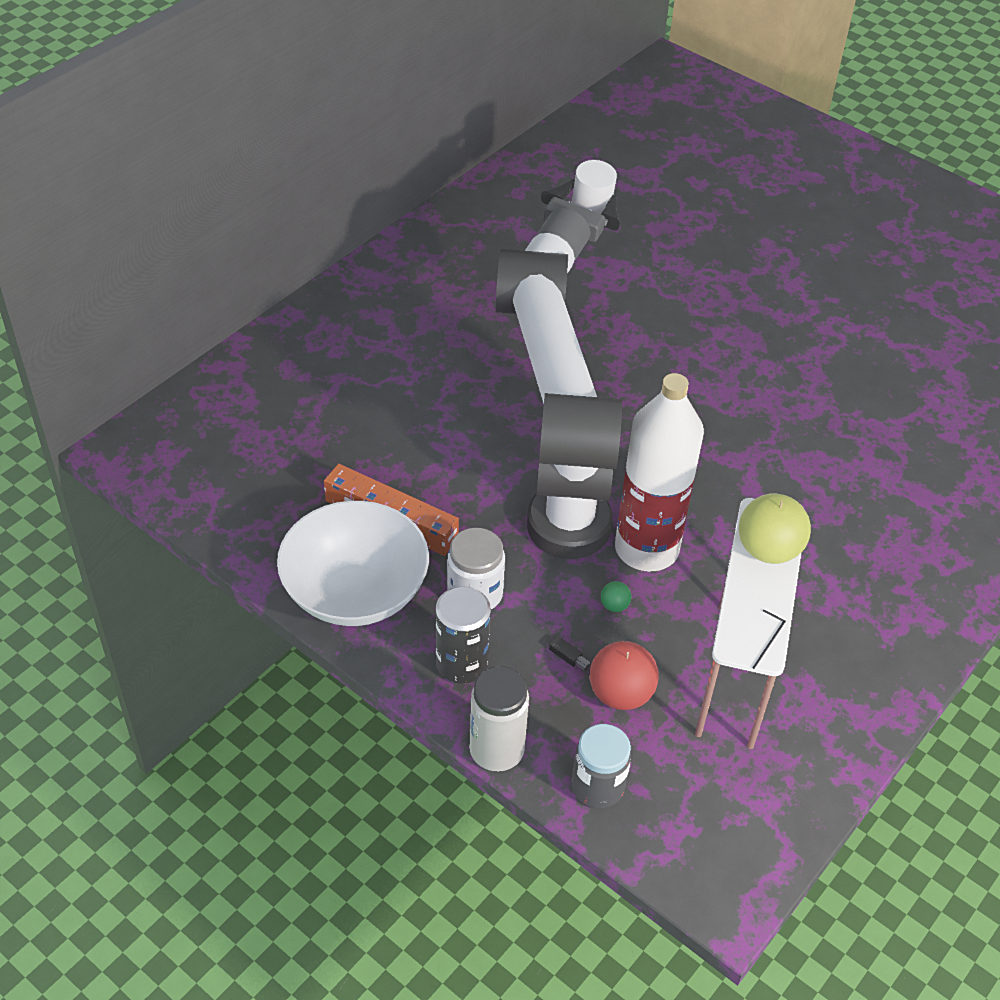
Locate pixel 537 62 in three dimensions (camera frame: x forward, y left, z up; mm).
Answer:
(2490, -64, 751)

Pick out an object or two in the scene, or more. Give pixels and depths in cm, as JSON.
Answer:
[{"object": "bottle", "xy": [659, 478], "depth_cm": 179.8}, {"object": "box", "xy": [380, 493], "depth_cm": 195.4}]

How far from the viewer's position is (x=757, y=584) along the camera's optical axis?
1.68m

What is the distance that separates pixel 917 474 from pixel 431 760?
111.6 centimetres

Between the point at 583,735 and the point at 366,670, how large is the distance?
313mm

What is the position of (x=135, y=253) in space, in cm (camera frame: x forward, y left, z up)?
(195.3, 49.0, 33.2)

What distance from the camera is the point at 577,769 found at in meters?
1.67

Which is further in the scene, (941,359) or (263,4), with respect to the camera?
(941,359)

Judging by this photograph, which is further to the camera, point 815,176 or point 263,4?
point 815,176

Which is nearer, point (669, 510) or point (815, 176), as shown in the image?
point (669, 510)

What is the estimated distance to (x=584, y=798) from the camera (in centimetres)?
169.4

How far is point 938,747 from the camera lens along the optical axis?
278.9cm

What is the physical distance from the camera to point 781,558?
1.67 meters

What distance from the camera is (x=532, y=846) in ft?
8.61

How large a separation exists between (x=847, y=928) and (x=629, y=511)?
108.8cm

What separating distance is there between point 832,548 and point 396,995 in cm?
109.3

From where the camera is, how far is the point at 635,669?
5.727ft

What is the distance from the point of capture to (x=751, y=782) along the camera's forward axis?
5.694 ft
